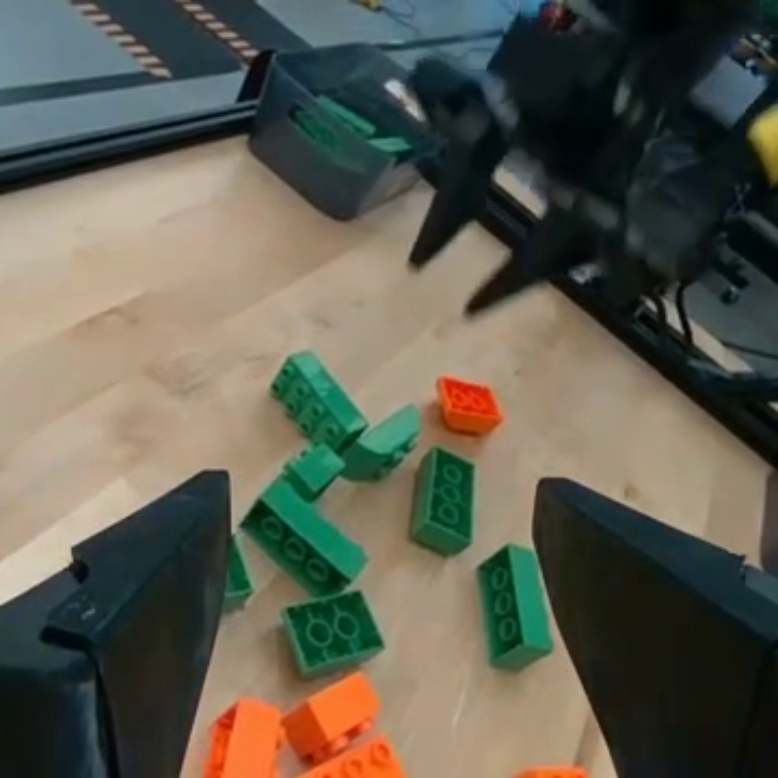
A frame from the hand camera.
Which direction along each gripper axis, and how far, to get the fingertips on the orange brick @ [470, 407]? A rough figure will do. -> 10 cm to the right; 12 cm down; 38 cm forward
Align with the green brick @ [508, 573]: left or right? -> right
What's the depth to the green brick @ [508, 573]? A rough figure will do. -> approx. 41 cm
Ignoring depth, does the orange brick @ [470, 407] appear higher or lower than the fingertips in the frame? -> higher
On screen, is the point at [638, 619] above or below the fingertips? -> below
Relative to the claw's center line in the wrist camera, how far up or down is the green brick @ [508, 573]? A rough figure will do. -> 18 cm down
